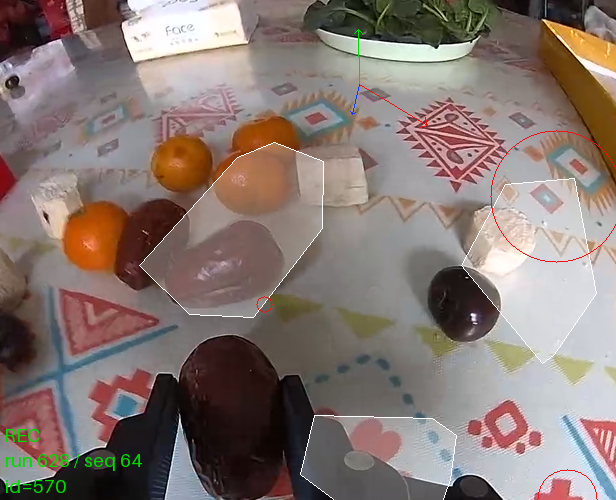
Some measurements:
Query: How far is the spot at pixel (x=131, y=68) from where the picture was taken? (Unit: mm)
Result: 386 mm
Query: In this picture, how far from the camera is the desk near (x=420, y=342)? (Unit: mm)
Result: 142 mm
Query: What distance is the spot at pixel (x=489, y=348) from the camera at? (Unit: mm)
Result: 138 mm
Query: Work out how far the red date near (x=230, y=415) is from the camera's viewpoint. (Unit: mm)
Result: 97 mm
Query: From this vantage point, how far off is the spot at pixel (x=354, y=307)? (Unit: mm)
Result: 154 mm
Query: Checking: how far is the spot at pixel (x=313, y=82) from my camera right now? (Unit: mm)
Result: 294 mm
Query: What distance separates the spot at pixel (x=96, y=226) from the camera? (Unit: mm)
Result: 158 mm
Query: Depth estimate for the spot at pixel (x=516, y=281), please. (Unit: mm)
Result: 157 mm
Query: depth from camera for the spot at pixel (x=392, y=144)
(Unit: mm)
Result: 228 mm
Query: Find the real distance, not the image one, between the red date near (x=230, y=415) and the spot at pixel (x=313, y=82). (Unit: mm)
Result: 268 mm
